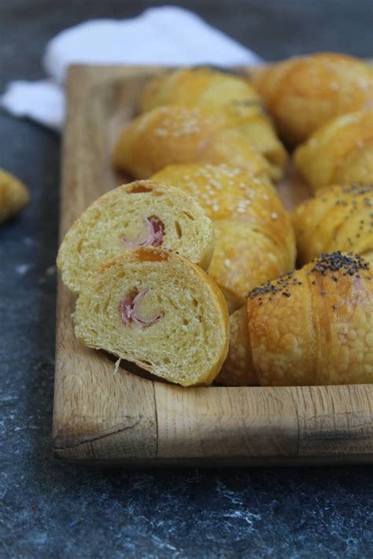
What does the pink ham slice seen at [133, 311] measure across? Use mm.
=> 17 millimeters
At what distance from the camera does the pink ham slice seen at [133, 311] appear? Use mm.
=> 493 millimeters
